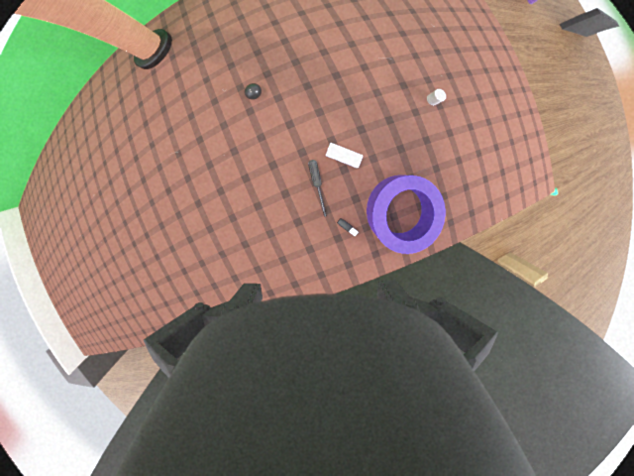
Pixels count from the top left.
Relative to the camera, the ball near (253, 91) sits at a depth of 292 millimetres.
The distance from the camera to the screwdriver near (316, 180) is 340 millimetres.
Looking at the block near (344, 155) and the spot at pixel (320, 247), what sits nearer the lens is the block near (344, 155).
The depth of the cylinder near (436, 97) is 281 millimetres.
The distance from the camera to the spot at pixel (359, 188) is 355 millimetres.
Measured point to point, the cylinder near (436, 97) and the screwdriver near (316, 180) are 231 millimetres apart.
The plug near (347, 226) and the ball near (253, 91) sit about 254 millimetres from each other.
